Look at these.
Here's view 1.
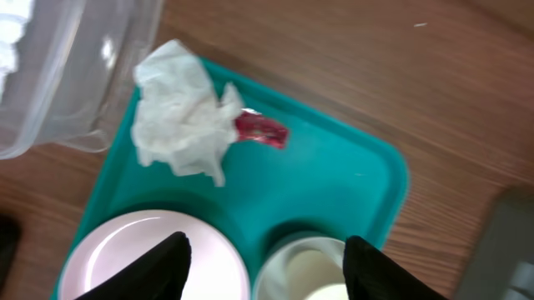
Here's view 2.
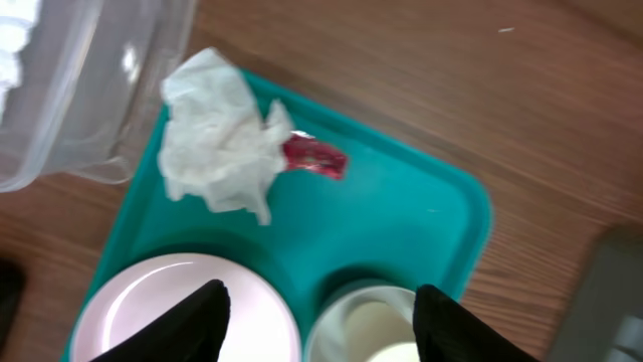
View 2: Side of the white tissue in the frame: left.
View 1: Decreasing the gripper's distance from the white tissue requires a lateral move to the left.
